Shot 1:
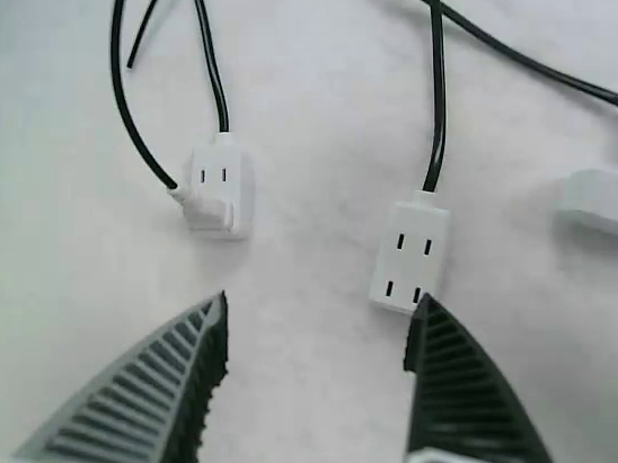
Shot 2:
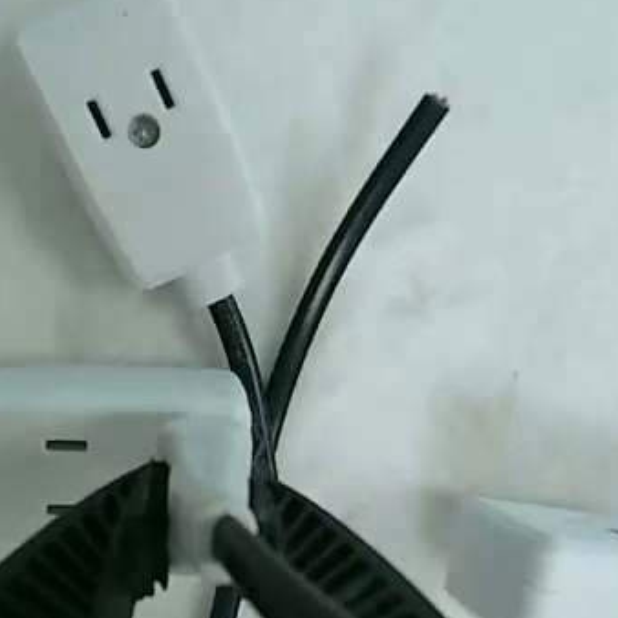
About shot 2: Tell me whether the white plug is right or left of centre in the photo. left
